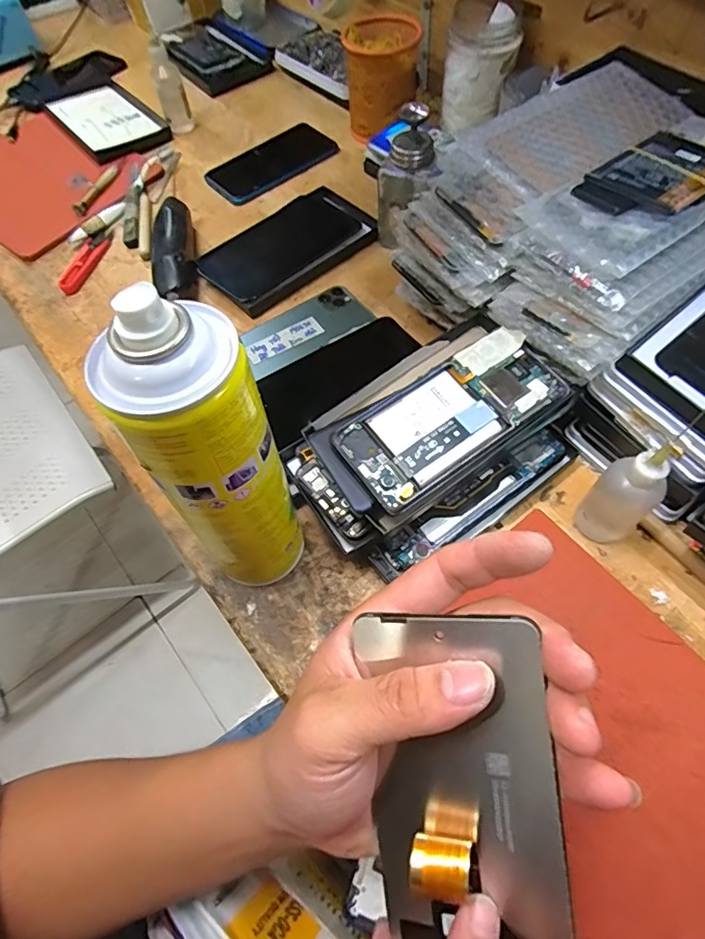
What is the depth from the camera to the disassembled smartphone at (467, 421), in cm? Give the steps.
Edge pixels: (358, 481), (542, 362)
Real size across the view: about 14.9 cm
Apparent size = sqrt((542 - 358)^2 + (481 - 362)^2) = 219 px
Focal length: about 510 px
Depth = focal length * real size / apparent size = 510 * 14.9 / 219 = 34.7 cm
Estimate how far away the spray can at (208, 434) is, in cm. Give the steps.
Edge pixels: (113, 296), (302, 556)
Real size across the view: about 17.3 cm
Apparent size = sqrt((302 - 113)^2 + (556 - 296)^2) = 321 px
Depth = focal length * real size / apparent size = 510 * 17.3 / 321 = 27.5 cm
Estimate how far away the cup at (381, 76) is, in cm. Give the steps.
Edge pixels: (354, 19), (367, 141)
Real size across the view: about 14.2 cm
Apparent size = sqrt((367 - 354)^2 + (141 - 19)^2) = 123 px
Depth = focal length * real size / apparent size = 510 * 14.2 / 123 = 58.9 cm
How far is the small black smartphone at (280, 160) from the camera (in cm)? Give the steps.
Edge pixels: (217, 193), (325, 135)
Real size across the view: about 14.8 cm
Apparent size = sqrt((325 - 217)^2 + (193 - 135)^2) = 123 px
Depth = focal length * real size / apparent size = 510 * 14.8 / 123 = 61.4 cm
